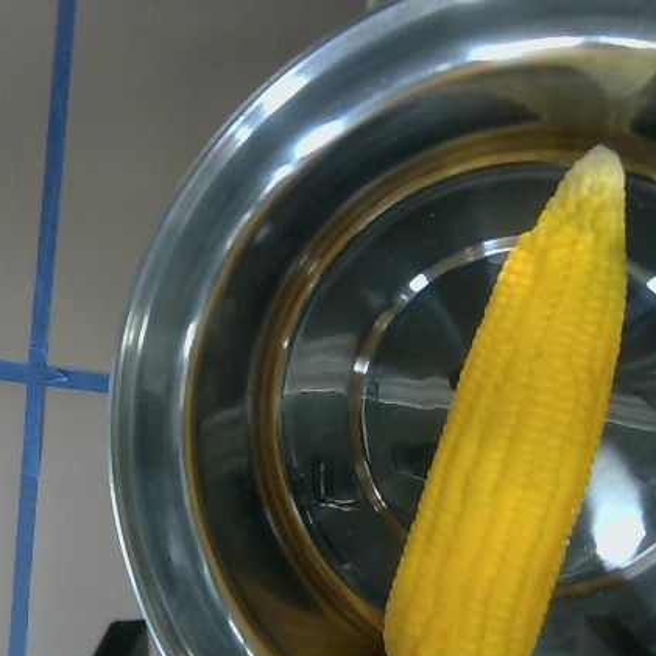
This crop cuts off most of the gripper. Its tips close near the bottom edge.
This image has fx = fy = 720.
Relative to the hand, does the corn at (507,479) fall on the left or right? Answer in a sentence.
For alignment with the corn at (507,479), the direction of travel is right.

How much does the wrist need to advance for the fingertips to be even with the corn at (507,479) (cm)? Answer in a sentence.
The gripper's remaining advance to be level with the corn at (507,479) is 5.5 centimetres.

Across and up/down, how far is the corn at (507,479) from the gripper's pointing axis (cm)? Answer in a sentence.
The sideways and vertical offset from the gripper's axis to the corn at (507,479) is 4.8 centimetres right and 2.1 centimetres up.

